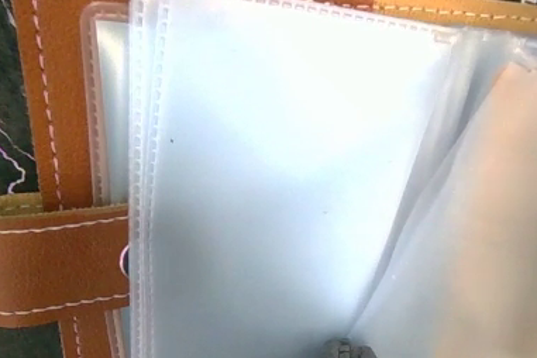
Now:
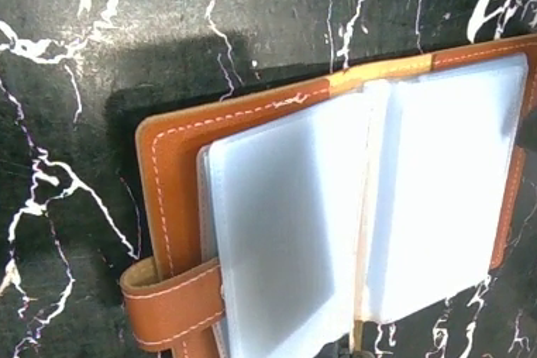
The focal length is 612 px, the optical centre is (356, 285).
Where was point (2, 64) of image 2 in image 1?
out of view
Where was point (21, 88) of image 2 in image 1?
out of view
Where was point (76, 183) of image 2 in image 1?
out of view
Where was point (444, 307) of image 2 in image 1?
out of view
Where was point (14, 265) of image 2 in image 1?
out of view
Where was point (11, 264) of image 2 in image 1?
out of view
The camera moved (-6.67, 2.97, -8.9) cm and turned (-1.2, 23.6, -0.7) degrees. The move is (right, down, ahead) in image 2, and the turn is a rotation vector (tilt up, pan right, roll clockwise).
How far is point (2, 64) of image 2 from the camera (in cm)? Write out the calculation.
In image 1: out of view, so can't triangulate
Estimated depth ≈ 13.1 cm
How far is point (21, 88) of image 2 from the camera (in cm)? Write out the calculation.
In image 1: out of view, so can't triangulate
Estimated depth ≈ 13.6 cm
